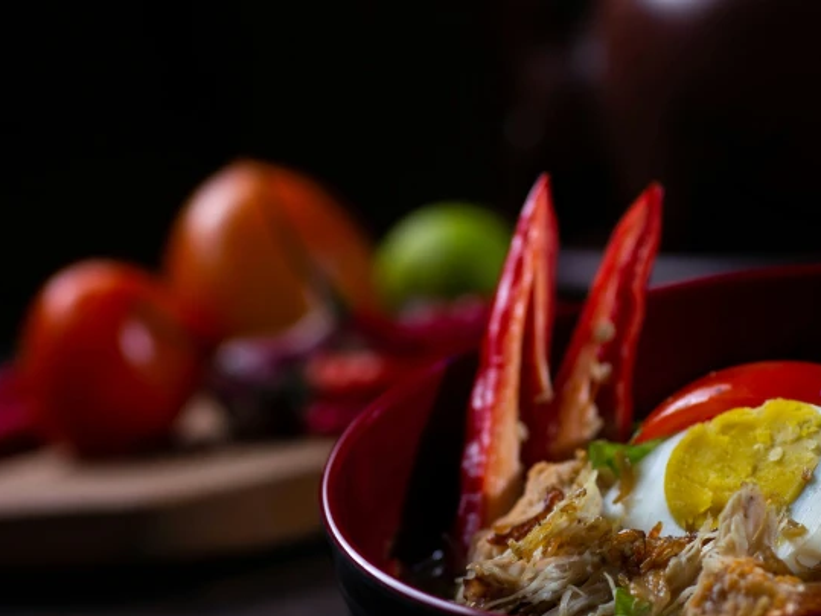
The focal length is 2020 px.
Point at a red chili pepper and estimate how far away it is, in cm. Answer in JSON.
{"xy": [509, 366], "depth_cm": 44.5}
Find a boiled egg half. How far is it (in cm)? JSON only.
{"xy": [765, 464], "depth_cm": 40.1}
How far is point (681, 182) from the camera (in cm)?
63.3
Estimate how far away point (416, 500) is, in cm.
44.4
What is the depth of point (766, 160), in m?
0.612
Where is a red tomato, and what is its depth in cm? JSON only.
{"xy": [769, 388], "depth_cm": 42.3}
